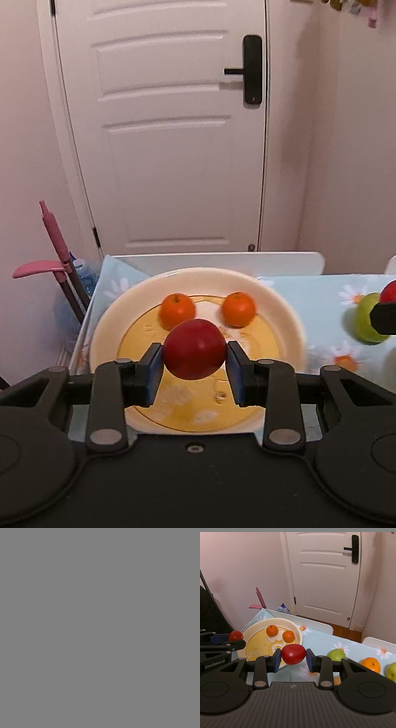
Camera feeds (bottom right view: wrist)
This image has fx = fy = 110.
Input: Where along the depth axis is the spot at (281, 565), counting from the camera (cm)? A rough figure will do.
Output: Looks like 108 cm.
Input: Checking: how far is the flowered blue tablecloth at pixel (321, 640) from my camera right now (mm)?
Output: That's 340 mm.
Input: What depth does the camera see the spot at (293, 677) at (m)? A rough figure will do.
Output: I'd estimate 0.27 m.
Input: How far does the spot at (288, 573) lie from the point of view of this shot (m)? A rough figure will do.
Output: 1.20 m from the camera.
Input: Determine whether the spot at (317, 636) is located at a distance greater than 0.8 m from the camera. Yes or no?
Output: No.
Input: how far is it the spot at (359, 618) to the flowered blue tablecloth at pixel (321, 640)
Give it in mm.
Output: My estimate is 1087 mm.
